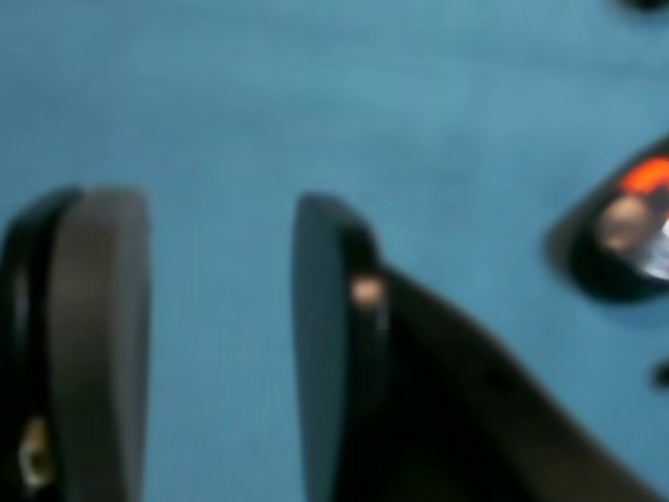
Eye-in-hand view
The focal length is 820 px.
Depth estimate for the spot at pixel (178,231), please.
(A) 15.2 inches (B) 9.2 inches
B
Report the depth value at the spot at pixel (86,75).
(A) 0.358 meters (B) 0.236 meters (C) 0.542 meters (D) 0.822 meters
B
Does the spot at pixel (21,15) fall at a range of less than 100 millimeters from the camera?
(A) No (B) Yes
A
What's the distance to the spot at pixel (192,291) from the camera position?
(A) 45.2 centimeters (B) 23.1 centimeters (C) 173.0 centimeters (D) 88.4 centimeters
B
